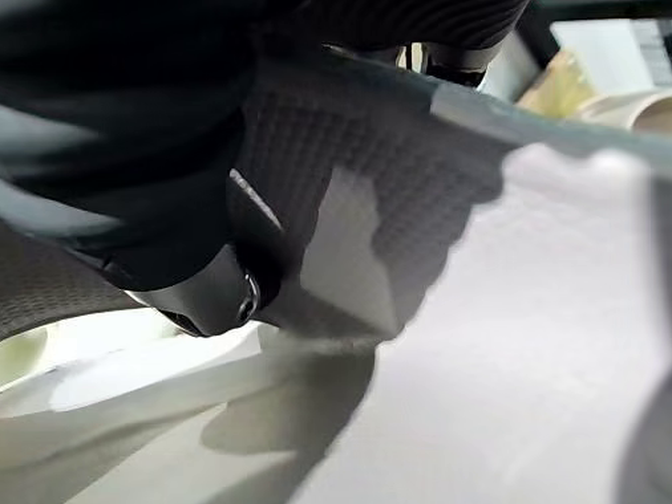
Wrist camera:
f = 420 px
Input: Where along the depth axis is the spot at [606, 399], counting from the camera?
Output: around 3.1 in
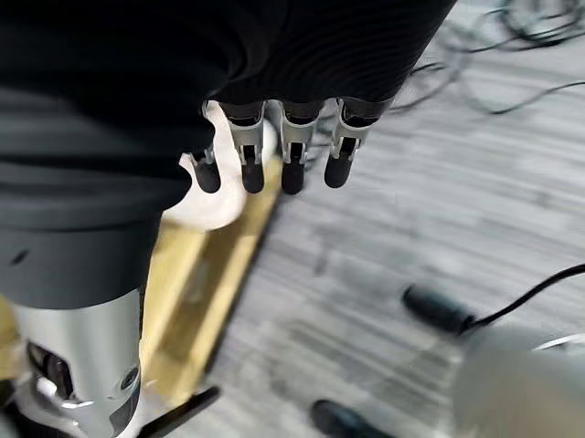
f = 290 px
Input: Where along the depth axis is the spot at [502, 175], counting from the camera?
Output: around 24.0 in
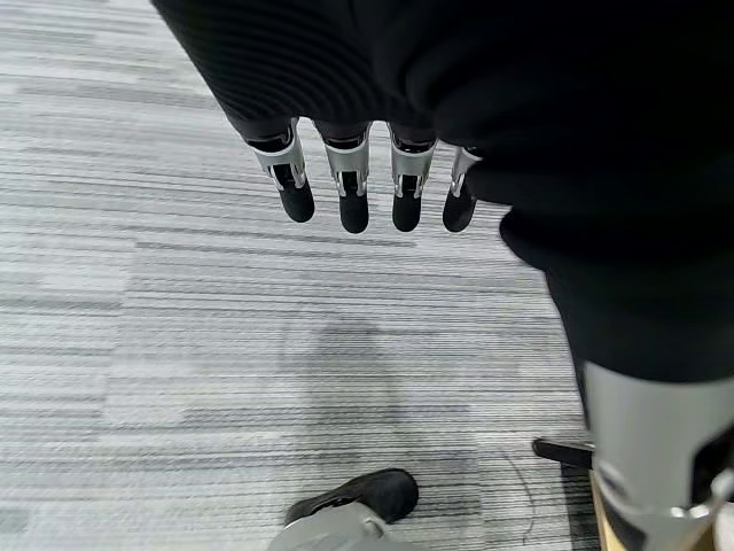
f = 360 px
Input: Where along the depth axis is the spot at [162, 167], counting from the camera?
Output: around 25.2 in
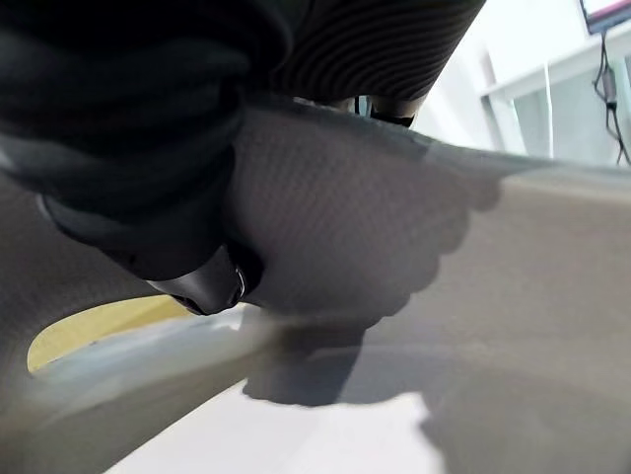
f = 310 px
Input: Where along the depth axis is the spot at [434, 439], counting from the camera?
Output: around 3.1 in
